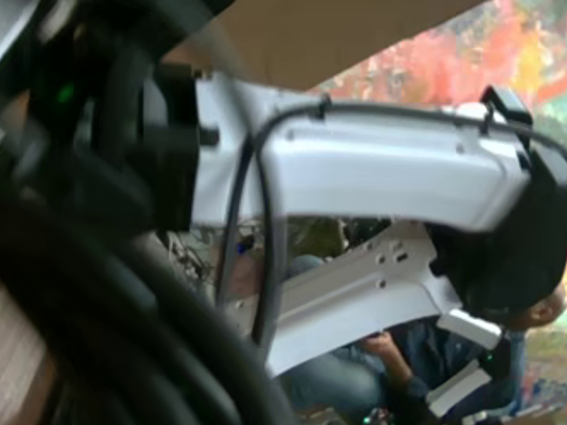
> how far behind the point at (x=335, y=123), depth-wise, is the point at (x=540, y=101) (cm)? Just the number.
209.4
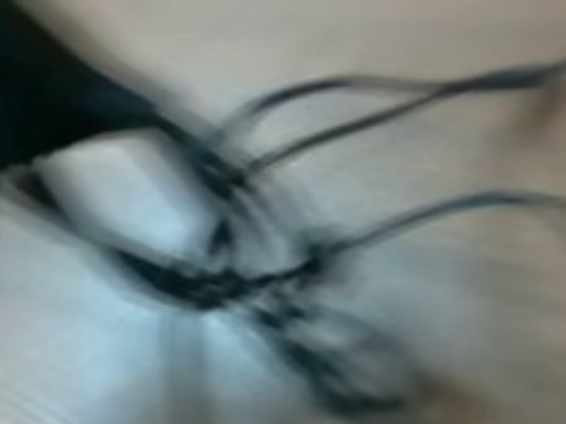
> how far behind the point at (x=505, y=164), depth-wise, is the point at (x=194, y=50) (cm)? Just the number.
10.8
